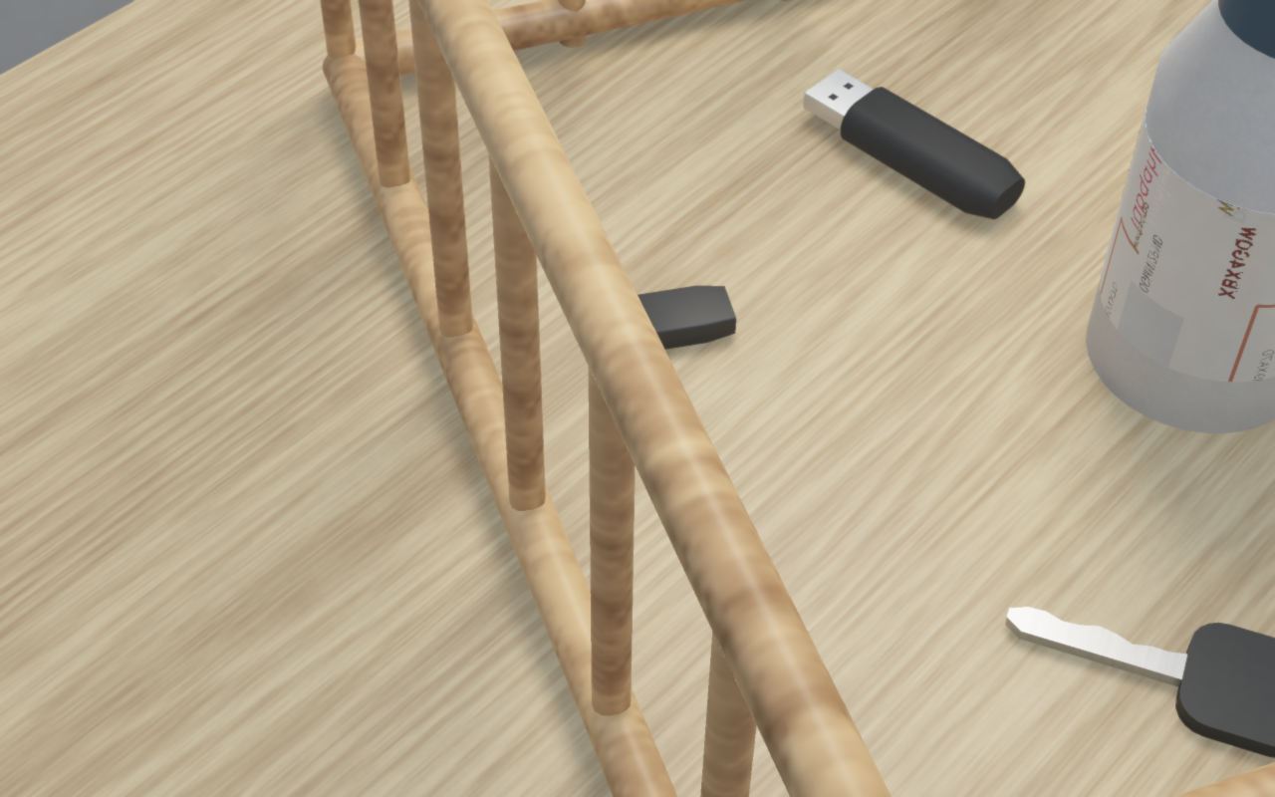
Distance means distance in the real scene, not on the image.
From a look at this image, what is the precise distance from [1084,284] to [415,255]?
0.138 m

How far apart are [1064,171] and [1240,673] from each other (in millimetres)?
133

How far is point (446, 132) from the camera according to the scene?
33.4 centimetres

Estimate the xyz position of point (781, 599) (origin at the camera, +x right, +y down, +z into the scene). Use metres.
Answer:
(0.016, 0.023, 0.219)

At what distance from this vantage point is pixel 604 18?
445 mm

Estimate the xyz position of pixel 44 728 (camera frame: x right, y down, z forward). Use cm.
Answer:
(-10.0, 5.6, 32.6)

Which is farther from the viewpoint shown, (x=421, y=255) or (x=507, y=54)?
(x=421, y=255)

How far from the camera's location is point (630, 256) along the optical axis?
404 millimetres

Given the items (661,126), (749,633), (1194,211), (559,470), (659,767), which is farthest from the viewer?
(661,126)

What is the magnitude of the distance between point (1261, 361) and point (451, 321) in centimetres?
15.2

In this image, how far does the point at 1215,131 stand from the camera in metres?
0.326

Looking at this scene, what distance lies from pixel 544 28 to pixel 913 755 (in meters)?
0.198

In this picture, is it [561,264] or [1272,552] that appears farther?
[1272,552]

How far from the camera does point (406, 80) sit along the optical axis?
441 mm

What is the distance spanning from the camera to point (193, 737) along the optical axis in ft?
1.067

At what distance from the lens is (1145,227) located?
35.1 centimetres

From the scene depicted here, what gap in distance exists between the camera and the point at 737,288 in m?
0.398
